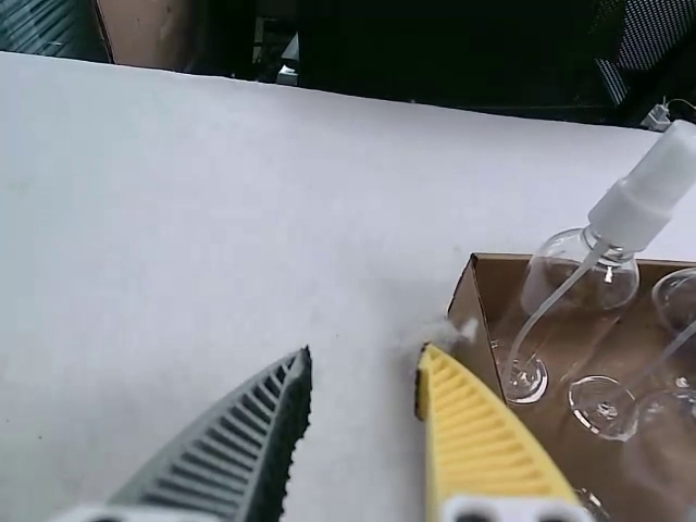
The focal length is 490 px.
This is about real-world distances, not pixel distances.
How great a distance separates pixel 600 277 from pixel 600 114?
498mm

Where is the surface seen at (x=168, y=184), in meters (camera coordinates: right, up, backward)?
(-0.123, 0.053, -0.337)

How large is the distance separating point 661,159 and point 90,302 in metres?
0.27

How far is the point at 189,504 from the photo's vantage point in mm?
78

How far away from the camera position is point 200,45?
135.8 centimetres

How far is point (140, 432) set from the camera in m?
0.22

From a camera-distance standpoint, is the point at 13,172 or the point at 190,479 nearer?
the point at 190,479

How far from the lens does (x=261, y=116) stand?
0.40 metres

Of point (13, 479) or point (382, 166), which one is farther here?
point (382, 166)

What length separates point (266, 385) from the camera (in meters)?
0.11

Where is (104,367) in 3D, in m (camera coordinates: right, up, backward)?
(-0.120, -0.051, -0.242)

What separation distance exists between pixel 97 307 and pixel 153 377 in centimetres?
5.7

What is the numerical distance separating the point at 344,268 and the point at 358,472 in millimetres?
122

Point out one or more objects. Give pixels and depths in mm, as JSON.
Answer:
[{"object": "capped bottle", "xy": [637, 201], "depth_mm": 166}]

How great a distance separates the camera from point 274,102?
0.42 metres

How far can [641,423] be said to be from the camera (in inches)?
9.92

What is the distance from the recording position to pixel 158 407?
0.23m

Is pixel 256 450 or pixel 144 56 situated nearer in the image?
pixel 256 450
